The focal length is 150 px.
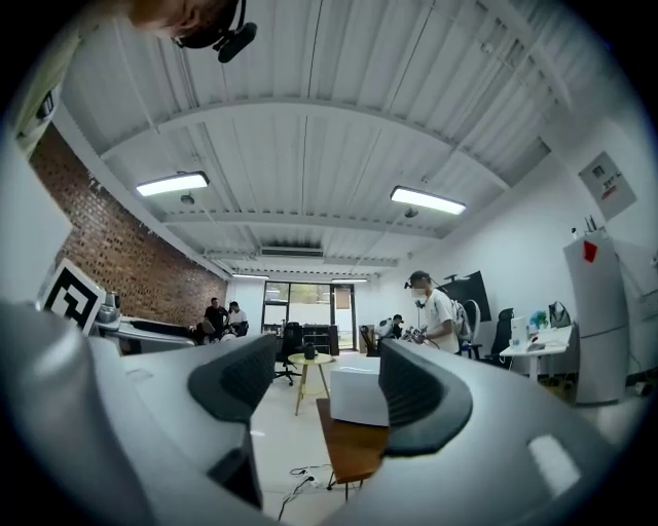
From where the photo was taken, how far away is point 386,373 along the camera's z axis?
7.3 centimetres

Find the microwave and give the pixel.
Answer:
[358,396]

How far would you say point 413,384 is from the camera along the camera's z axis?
52 mm

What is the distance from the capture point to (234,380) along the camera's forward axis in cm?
5.1

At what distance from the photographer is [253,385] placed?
0.061 m

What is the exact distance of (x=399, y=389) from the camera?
0.059m
